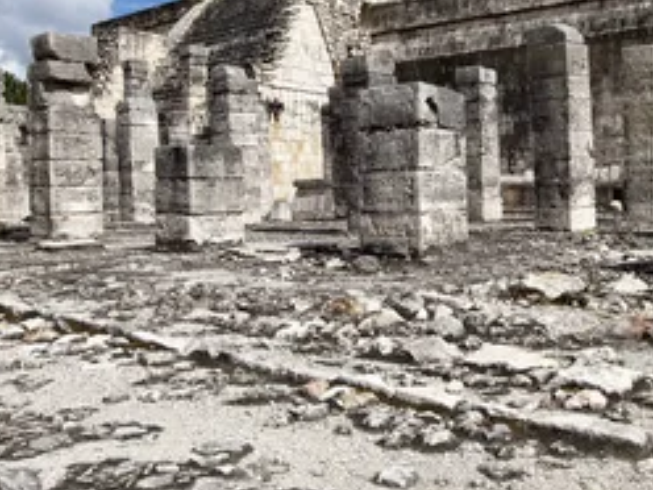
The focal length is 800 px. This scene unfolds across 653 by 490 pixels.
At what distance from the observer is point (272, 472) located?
2.36 m

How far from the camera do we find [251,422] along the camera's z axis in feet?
9.31

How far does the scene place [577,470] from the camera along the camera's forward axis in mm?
2261

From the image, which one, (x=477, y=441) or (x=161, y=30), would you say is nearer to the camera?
(x=477, y=441)

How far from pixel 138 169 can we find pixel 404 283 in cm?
1142

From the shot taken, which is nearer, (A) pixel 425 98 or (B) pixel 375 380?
(B) pixel 375 380

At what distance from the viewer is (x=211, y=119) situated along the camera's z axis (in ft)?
45.4

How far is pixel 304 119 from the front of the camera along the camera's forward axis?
20340 millimetres

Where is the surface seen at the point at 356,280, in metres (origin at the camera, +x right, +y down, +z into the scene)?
(0.25, 0.28, 6.40)

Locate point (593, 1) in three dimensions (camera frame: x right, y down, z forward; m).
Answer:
(6.35, -5.78, 18.53)

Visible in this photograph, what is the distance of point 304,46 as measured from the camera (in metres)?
20.4

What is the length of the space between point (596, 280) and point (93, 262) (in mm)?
5264

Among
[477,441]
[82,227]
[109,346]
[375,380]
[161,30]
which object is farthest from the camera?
[161,30]

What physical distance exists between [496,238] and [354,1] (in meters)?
14.9

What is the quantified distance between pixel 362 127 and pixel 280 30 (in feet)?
41.1

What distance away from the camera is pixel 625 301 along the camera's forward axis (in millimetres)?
4817

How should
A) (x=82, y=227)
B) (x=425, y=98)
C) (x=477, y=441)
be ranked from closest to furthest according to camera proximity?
(x=477, y=441) < (x=425, y=98) < (x=82, y=227)

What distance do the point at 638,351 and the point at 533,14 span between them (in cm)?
1772

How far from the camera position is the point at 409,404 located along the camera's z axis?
2900mm

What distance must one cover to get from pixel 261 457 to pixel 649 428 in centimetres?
122

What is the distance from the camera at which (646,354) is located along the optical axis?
3.51 meters

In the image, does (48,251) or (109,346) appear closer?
(109,346)

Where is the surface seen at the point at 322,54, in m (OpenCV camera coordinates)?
(-0.07, -5.02, 21.02)
